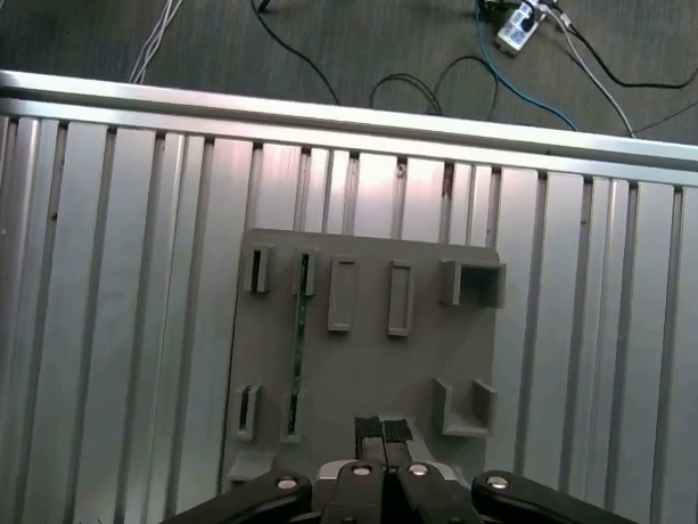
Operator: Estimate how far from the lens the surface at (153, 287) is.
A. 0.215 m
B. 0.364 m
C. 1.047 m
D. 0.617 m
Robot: B
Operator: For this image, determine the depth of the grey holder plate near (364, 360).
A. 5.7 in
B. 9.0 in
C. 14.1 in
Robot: C
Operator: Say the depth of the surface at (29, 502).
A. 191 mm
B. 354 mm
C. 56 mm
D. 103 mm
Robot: B
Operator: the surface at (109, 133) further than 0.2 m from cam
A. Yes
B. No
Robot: A
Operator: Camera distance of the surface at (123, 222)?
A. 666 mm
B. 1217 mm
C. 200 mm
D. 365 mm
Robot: D
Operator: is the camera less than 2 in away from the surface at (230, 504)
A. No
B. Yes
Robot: A
